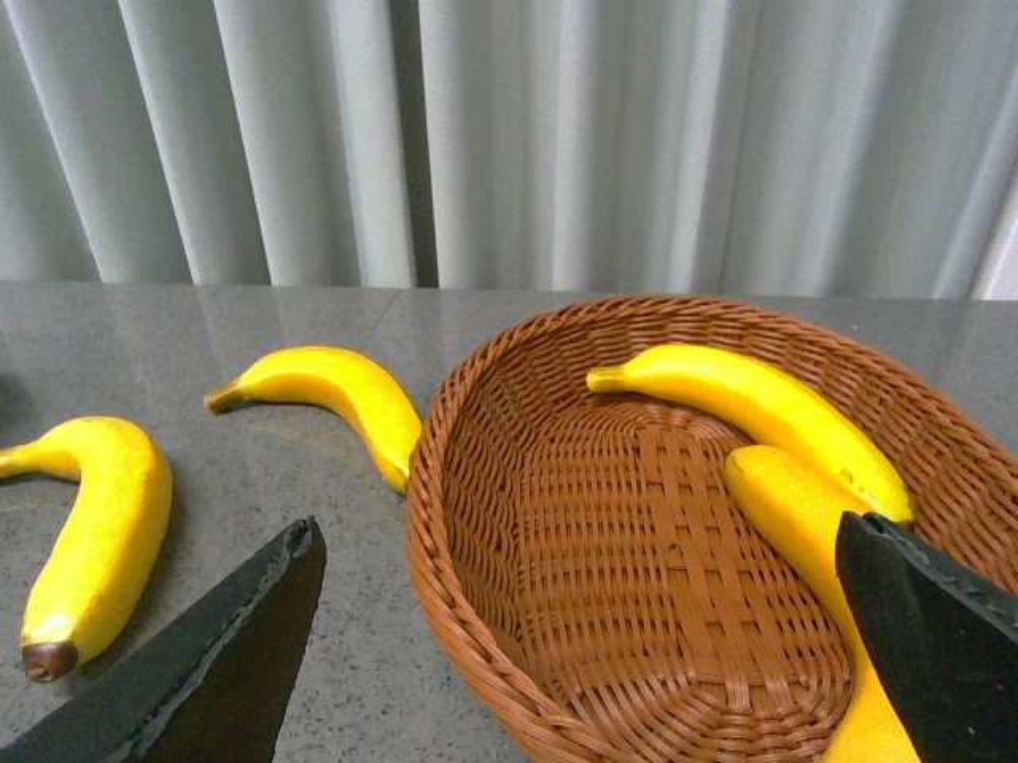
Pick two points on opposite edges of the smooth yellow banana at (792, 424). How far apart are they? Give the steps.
Real size ≈ 15.3 cm
Endpoints: (635, 357), (895, 469)
Size in pixels = √((895 - 635)² + (469 - 357)²) = 283 px
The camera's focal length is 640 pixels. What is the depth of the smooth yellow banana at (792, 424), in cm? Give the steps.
Depth = focal length × real size / size in pixels = 640 × 15.3 / 283 = 34.6 cm
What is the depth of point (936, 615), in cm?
7.9
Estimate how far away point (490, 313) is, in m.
0.569
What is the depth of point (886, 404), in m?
0.328
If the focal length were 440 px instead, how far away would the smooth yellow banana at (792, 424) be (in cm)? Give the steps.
Depth = focal length × real size / size in pixels = 440 × 15.3 / 283 = 23.8 cm
